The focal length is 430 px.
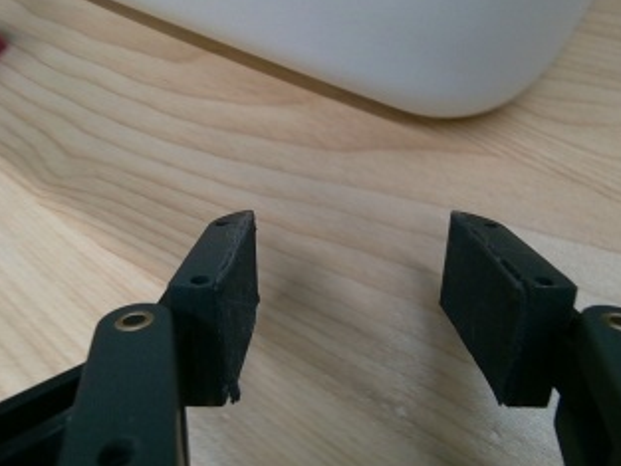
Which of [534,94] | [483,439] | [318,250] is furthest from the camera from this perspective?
[534,94]

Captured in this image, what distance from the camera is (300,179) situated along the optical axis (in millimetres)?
131

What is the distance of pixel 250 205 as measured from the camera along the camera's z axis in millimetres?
129

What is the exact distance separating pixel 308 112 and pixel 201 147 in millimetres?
38

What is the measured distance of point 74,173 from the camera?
0.143 m

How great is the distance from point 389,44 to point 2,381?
0.131 metres

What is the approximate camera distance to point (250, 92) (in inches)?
6.02

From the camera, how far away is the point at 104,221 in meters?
0.132

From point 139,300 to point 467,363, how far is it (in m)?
0.085

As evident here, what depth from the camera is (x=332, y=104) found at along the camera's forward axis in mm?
146

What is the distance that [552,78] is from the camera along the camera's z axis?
14.1cm

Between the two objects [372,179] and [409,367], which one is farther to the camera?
[372,179]

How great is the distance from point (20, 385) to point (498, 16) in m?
0.144

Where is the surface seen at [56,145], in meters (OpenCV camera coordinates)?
(-0.088, -0.030, 0.150)

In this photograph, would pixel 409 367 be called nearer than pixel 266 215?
Yes

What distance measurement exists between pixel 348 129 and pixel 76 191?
89 millimetres

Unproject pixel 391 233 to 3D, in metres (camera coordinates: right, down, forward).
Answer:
(0.022, 0.000, 0.119)

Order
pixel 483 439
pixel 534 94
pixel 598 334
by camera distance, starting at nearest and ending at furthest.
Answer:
pixel 598 334 → pixel 483 439 → pixel 534 94

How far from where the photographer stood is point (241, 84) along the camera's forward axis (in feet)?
0.510

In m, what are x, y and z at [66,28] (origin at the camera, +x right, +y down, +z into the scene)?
(-0.105, -0.088, 0.185)

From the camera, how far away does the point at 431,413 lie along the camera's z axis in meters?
0.095

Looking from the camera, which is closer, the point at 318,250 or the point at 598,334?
the point at 598,334
